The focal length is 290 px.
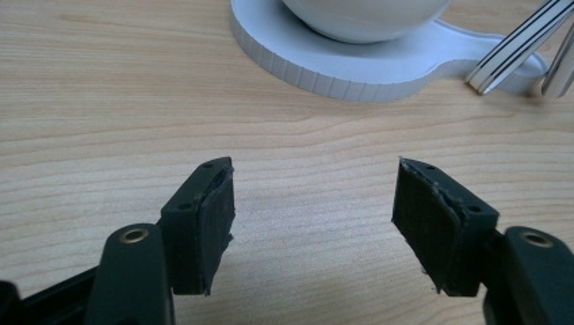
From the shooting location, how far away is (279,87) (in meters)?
0.189

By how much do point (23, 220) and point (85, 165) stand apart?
3.1 centimetres

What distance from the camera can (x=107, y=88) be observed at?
164 mm

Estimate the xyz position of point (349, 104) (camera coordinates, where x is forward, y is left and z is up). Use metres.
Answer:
(0.190, -0.041, 0.037)

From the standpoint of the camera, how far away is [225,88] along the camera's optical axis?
18.0cm

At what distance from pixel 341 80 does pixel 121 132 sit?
0.419 feet

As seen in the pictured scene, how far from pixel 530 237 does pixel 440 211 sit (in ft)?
0.061

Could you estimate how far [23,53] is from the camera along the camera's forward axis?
0.552ft

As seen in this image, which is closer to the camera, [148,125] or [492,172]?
[148,125]

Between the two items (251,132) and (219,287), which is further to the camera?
(251,132)

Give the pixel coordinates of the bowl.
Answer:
[366,14]

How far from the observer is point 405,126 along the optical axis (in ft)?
0.614

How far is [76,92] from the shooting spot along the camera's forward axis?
0.158 meters

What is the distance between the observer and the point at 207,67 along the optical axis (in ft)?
0.619

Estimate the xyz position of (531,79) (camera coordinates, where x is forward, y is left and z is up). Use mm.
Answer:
(224, -188, 64)

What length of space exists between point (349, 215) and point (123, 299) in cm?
11.0

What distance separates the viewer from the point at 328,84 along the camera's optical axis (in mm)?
184

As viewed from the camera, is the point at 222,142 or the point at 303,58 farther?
the point at 303,58
